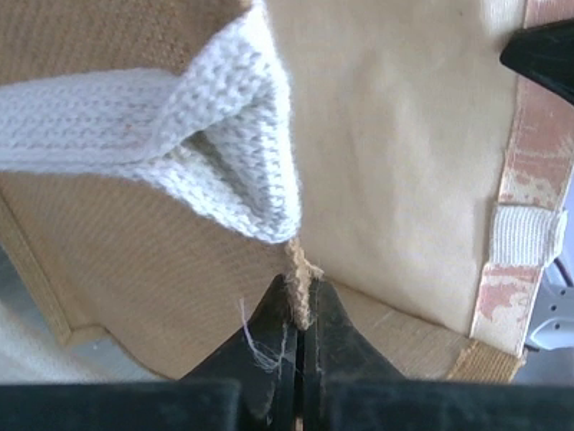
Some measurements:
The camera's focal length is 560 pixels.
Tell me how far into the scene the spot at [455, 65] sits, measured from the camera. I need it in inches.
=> 9.2 in.
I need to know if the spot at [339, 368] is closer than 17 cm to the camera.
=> Yes.
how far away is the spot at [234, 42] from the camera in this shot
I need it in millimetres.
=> 71 mm.
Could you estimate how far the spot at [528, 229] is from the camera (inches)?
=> 10.6 in.
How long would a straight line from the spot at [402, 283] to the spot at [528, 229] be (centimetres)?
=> 8.4 cm.
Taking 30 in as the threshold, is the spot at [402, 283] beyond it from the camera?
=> No.
